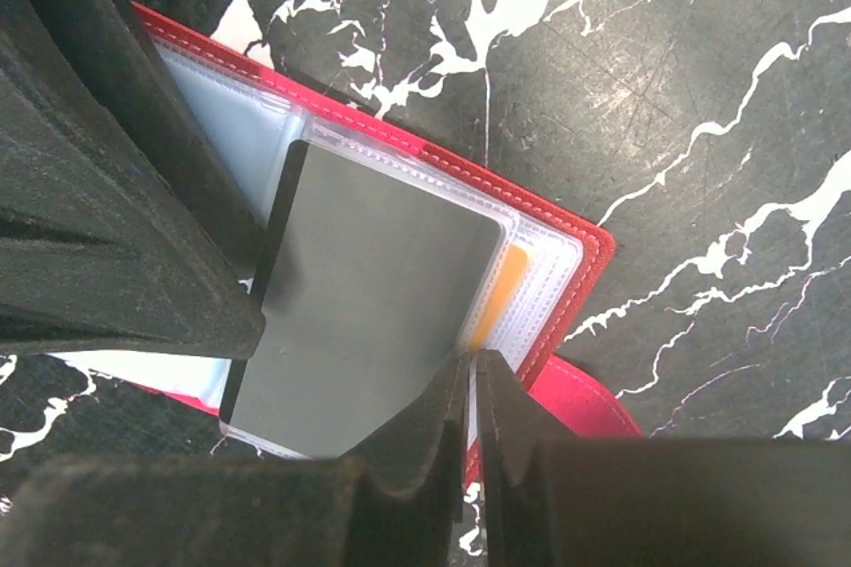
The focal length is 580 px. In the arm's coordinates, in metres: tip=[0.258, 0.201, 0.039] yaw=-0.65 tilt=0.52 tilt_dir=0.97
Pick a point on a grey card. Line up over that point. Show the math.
Grey card: pixel (367, 295)
Going straight down, the gripper lands at: (474, 323)
Gap right in the image ≈ -0.025 m
Gap up in the image ≈ 0.018 m
Image right, in the arm's axes = (cos(yaw), sin(yaw)) = (cos(-0.65), sin(-0.65)) = (0.796, -0.605)
Image up, in the arm's axes = (-sin(yaw), cos(yaw)) = (0.605, 0.796)
Move = gap right × image right + gap up × image up = -0.025 × (0.796, -0.605) + 0.018 × (0.605, 0.796) = (-0.009, 0.029) m
Target = tip + move = (0.258, 0.201) + (-0.009, 0.029) = (0.249, 0.230) m
Length of the move = √((-0.009)² + 0.029²) = 0.030 m
Lined up before the move (within 0.02 m)? 0.030 ≥ 0.02, so no
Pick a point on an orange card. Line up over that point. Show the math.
Orange card: pixel (510, 287)
Going straight down, the gripper lands at: (474, 323)
Gap right in the image ≈ 0.010 m
Gap up in the image ≈ 0.019 m
Image right, in the arm's axes = (cos(yaw), sin(yaw)) = (cos(-0.65), sin(-0.65)) = (0.796, -0.605)
Image up, in the arm's axes = (-sin(yaw), cos(yaw)) = (0.605, 0.796)
Move = gap right × image right + gap up × image up = 0.010 × (0.796, -0.605) + 0.019 × (0.605, 0.796) = (0.019, 0.009) m
Target = tip + move = (0.258, 0.201) + (0.019, 0.009) = (0.277, 0.210) m
Length of the move = √(0.019² + 0.009²) = 0.021 m
Lined up before the move (within 0.02 m)? 0.021 ≥ 0.02, so no
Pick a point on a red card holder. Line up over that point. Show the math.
Red card holder: pixel (570, 248)
Going straight down, the gripper lands at: (474, 323)
Gap right in the image ≈ 0.026 m
Gap up in the image ≈ 0.027 m
Image right, in the arm's axes = (cos(yaw), sin(yaw)) = (cos(-0.65), sin(-0.65)) = (0.796, -0.605)
Image up, in the arm's axes = (-sin(yaw), cos(yaw)) = (0.605, 0.796)
Move = gap right × image right + gap up × image up = 0.026 × (0.796, -0.605) + 0.027 × (0.605, 0.796) = (0.037, 0.006) m
Target = tip + move = (0.258, 0.201) + (0.037, 0.006) = (0.295, 0.207) m
Length of the move = √(0.037² + 0.006²) = 0.037 m
Lined up before the move (within 0.02 m)? 0.037 ≥ 0.02, so no
